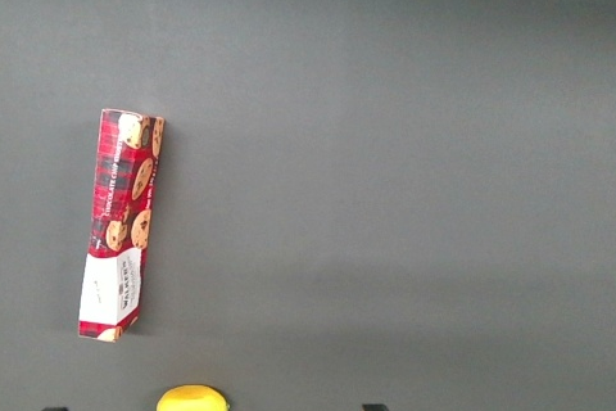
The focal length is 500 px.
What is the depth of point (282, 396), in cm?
61.1
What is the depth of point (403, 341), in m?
0.599
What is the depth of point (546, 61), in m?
0.537
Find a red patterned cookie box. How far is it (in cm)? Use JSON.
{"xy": [130, 141], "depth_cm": 47.0}
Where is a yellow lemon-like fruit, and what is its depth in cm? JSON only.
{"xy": [189, 409], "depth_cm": 57.2}
